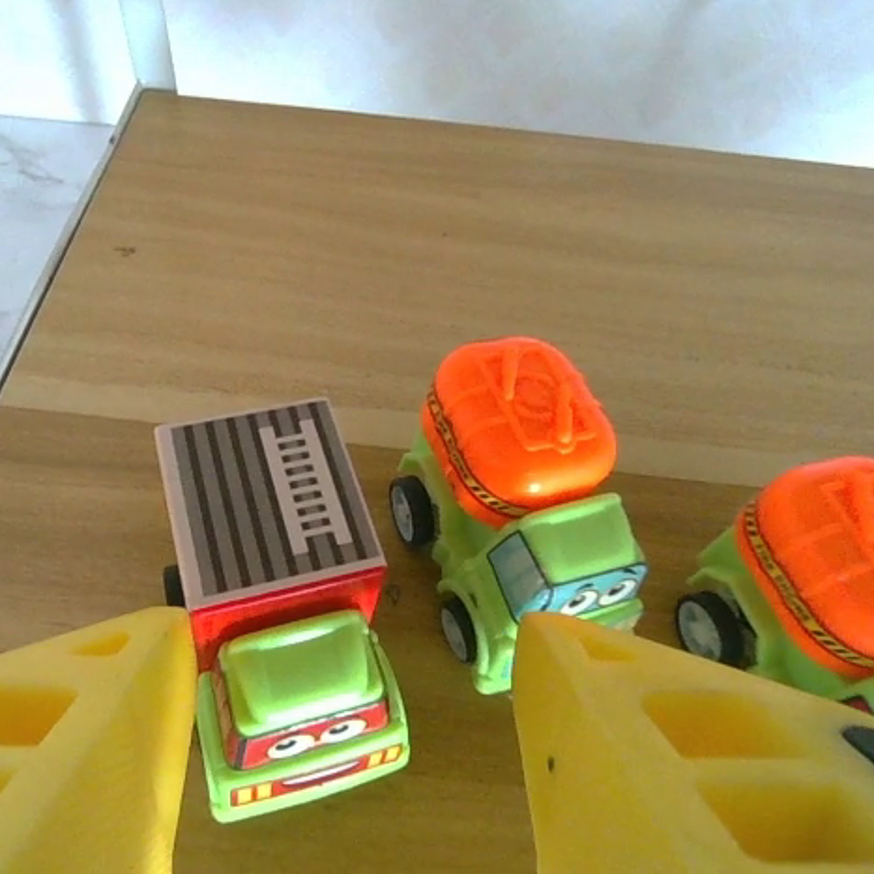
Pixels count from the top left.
**Which way is the orange-topped green truck located at (820,594) from the fingertips, left or right, and how far?
(A) 64 millimeters left (B) 64 millimeters right**
B

**How much does the wrist need to advance for the fingertips to be even with the blocky toy located at (504,466)?
(A) 22 millimeters (B) 11 millimeters (C) 5 millimeters**
A

**how about the blocky toy located at (504,466), up or down from the gripper's centerline in the gripper cam?
(A) up (B) down**
A

**remaining fingertip advance to the orange-topped green truck located at (820,594)? Roughly is fine.**
8 millimeters.

